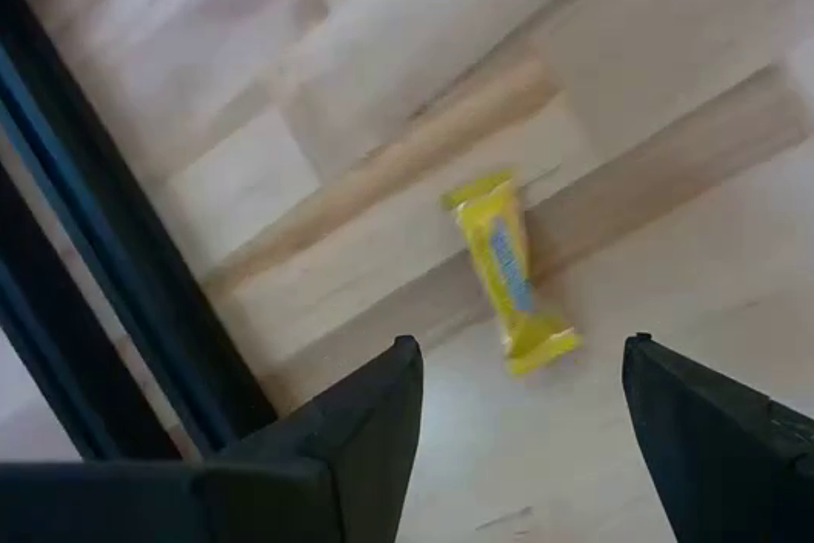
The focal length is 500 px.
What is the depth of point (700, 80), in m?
0.137
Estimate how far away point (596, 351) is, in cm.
15.7
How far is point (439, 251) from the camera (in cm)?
16.5
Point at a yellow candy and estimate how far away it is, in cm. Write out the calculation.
Position in the image: (508, 273)
Opposite edges: (474, 180), (548, 362)
Span in the image = √((548 - 474)² + (362 - 180)²) = 196 px
Actual span ≈ 6.1 cm
Depth = focal length · actual span / span in the image = 500 · 6.1 / 196 = 15.6 cm
